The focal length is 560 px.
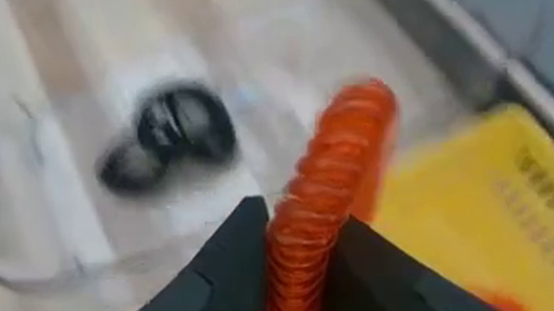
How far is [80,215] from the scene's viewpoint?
1.027ft

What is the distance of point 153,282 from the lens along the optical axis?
29.7 cm

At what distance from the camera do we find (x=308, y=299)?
0.090 metres

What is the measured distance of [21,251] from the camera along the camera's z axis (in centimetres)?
30.3

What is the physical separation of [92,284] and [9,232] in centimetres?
5.9

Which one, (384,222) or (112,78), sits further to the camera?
(112,78)

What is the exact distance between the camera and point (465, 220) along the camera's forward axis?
308mm

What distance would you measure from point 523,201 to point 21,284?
266mm

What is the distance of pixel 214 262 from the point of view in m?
0.077

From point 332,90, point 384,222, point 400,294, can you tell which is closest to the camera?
point 400,294

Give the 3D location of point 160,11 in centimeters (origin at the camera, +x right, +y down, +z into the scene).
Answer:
(-8.1, -10.1, 38.0)

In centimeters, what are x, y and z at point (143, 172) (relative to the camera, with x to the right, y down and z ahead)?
(-7.5, 0.9, 31.0)

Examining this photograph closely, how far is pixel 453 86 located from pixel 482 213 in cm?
8.5

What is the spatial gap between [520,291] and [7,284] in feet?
0.874

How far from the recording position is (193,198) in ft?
1.045

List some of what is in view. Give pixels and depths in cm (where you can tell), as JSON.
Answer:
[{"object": "red-orange spring keychain", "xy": [332, 169]}, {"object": "red-orange coil", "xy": [296, 265], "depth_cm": 8.7}]

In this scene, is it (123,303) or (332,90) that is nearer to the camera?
(123,303)

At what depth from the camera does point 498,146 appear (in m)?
0.287
